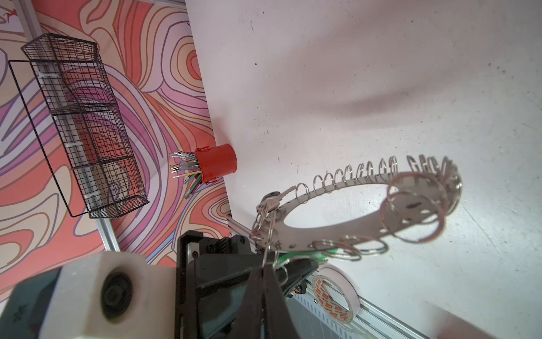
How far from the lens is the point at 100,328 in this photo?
0.078 meters

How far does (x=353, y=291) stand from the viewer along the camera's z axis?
1.144ft

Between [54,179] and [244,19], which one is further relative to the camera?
[54,179]

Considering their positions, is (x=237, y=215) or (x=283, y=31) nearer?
(x=283, y=31)

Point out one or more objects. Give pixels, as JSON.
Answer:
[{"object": "black-tagged key", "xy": [274, 196]}, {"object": "key ring", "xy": [337, 228]}]

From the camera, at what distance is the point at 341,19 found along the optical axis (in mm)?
258

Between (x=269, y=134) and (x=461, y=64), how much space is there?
1.029 feet

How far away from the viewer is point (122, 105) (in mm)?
566

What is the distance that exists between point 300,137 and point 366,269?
0.802 feet

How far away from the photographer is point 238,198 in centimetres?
65.1

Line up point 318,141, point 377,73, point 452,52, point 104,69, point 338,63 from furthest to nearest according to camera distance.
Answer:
point 104,69 → point 318,141 → point 338,63 → point 377,73 → point 452,52

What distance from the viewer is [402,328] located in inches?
11.65

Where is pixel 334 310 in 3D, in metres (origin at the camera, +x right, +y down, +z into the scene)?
(0.150, 0.270, 0.389)

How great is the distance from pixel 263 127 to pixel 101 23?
543 mm

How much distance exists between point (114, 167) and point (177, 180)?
0.181 m

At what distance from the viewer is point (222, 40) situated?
494 millimetres

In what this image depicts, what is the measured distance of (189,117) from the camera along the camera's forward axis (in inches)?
26.71

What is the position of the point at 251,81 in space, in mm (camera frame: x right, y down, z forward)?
(-25, -191, 444)
